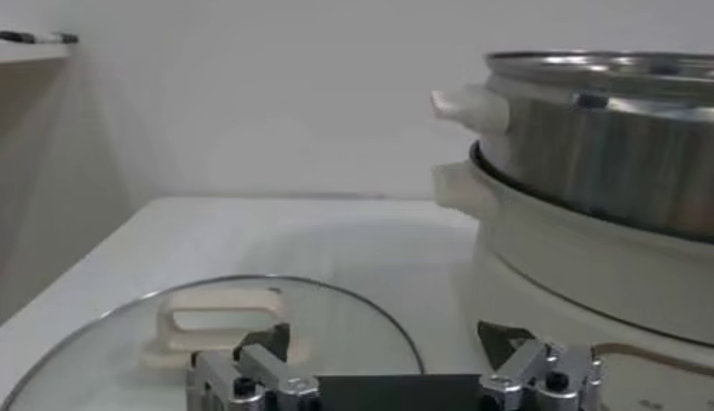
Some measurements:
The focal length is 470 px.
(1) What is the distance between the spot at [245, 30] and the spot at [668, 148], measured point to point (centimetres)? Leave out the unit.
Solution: 53.3
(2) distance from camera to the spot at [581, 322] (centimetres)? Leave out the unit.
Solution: 26.8
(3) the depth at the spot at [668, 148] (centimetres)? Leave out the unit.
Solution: 21.7
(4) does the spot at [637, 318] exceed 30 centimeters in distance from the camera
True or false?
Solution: false
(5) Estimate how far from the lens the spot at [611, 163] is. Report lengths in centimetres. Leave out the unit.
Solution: 23.5
